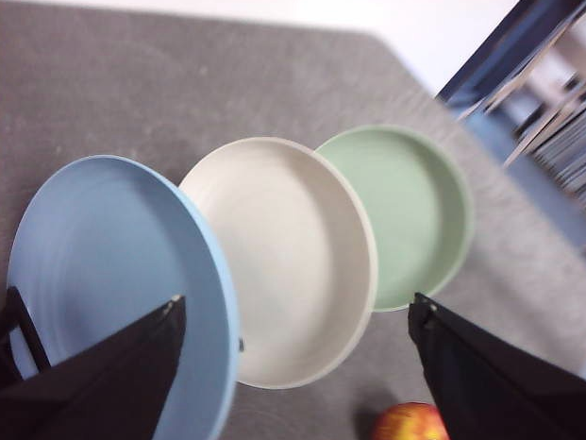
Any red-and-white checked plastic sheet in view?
No.
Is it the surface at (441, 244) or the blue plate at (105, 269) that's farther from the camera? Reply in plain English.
Measured from the camera, the farther of the surface at (441, 244) and the blue plate at (105, 269) is the surface at (441, 244).
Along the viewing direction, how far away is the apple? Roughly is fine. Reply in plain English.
The scene depth at the apple is 0.36 m.
